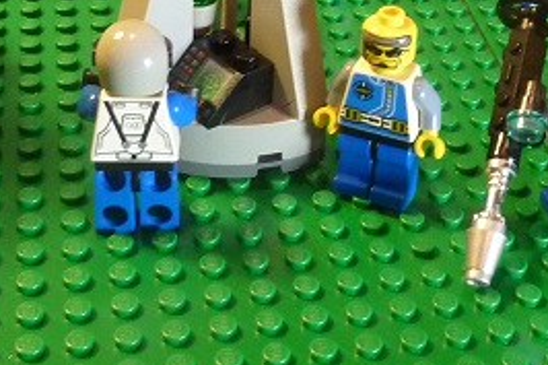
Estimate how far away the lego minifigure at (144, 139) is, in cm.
21.9
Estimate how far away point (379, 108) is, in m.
0.23
